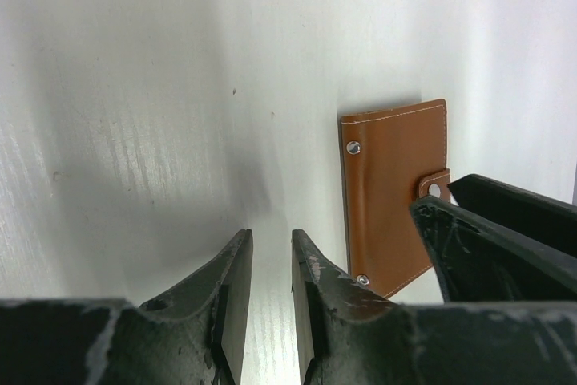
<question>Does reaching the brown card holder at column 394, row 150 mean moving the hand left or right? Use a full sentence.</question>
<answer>It's right for the brown card holder at column 394, row 150.</answer>
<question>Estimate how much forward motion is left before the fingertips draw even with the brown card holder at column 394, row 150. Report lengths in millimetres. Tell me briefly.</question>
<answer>51 mm.</answer>
